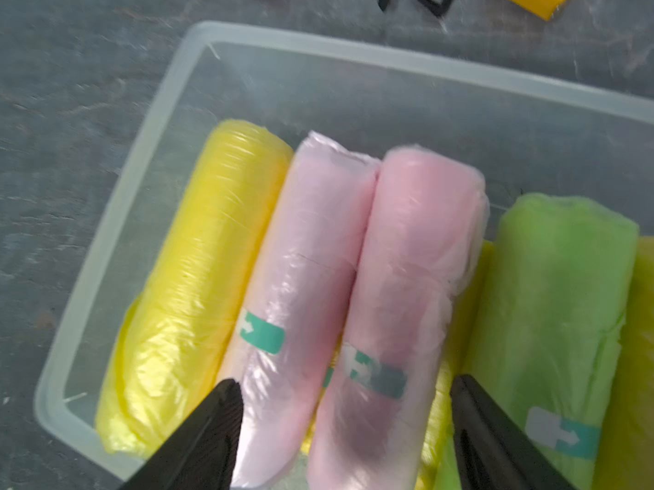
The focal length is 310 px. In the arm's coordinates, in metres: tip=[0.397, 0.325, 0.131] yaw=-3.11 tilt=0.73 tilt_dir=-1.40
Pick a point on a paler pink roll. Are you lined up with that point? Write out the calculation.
Paler pink roll: at (305, 267)
Going straight down, the gripper lands at: (353, 385)
Offset right in the image ≈ -0.021 m
Offset up in the image ≈ 0.044 m
Image right, in the arm's axes = (cos(yaw), sin(yaw)) = (cos(-3.11), sin(-3.11)) = (-1.000, -0.032)
Image up, in the arm's axes = (-sin(yaw), cos(yaw)) = (0.032, -1.000)
Move = offset right × image right + offset up × image up = -0.021 × (-1.000, -0.032) + 0.044 × (0.032, -1.000) = (0.022, -0.043) m
Goal = tip + move = (0.397, 0.325) + (0.022, -0.043) = (0.419, 0.282) m
Distance to move = √(0.022² + (-0.043)²) = 0.048 m
Lined up (within 0.02 m)? 0.048 ≥ 0.02, so no
